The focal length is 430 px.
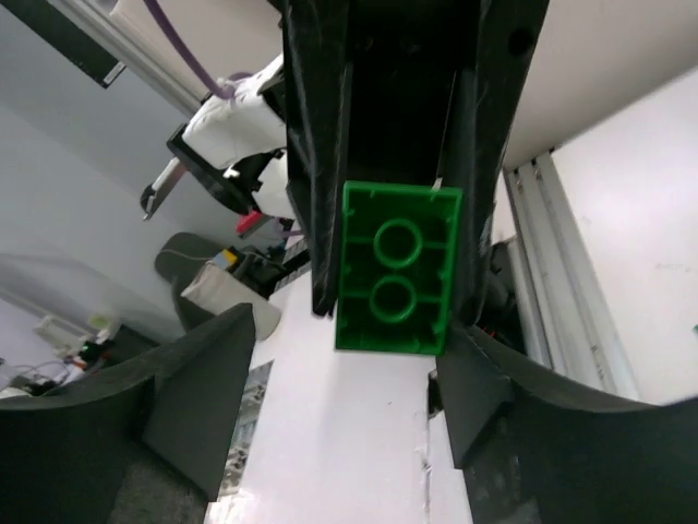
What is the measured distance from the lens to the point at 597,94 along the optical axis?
1.983 feet

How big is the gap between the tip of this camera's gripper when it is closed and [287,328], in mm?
762

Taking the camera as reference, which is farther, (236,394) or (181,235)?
(181,235)

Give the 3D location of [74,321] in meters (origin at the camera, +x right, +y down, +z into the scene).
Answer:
(-1.828, 0.402, 2.726)

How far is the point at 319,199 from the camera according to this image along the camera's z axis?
114 mm

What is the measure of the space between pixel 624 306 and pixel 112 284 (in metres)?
2.848

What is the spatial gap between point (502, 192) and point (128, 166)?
7.803 ft

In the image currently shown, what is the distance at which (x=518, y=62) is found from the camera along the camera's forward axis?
0.390 feet

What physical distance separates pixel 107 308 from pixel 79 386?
10.103 ft

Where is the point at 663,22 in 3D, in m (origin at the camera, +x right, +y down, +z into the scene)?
(0.387, -0.300, 0.538)

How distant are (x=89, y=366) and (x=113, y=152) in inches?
46.77

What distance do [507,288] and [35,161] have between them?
2764mm

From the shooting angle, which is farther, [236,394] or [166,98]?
[166,98]

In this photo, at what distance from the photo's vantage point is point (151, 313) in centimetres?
277.8

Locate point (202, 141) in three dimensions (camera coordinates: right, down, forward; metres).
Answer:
(-0.156, -0.117, 0.424)

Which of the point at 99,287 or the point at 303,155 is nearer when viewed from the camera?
the point at 303,155

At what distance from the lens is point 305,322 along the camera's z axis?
2.760 feet

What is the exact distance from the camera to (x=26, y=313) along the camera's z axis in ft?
8.395

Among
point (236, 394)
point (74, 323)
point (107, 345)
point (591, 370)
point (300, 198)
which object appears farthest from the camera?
point (74, 323)

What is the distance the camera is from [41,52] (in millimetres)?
2076

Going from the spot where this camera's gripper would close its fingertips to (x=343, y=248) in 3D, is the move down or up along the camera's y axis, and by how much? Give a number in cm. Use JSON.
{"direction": "up", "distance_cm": 2.2}

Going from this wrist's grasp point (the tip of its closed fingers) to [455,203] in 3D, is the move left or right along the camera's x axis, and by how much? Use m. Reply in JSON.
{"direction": "right", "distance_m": 0.031}

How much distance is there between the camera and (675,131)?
1.597 ft

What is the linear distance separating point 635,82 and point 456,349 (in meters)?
0.662

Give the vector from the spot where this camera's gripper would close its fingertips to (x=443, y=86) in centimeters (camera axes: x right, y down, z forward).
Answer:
(3.6, -8.1, 0.4)

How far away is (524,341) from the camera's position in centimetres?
46.5

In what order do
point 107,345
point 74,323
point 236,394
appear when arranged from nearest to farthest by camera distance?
point 236,394 → point 107,345 → point 74,323
